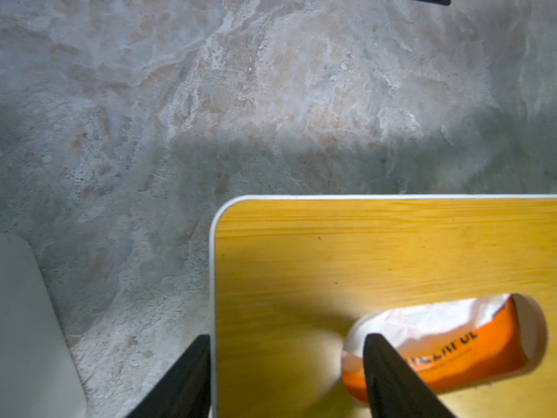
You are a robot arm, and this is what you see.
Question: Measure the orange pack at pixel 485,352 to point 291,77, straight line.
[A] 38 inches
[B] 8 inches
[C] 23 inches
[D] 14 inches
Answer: B

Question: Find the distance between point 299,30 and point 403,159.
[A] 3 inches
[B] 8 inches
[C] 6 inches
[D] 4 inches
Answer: C

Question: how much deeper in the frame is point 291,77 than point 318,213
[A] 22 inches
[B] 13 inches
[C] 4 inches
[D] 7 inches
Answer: C

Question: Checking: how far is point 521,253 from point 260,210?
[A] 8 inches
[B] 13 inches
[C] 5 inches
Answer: C

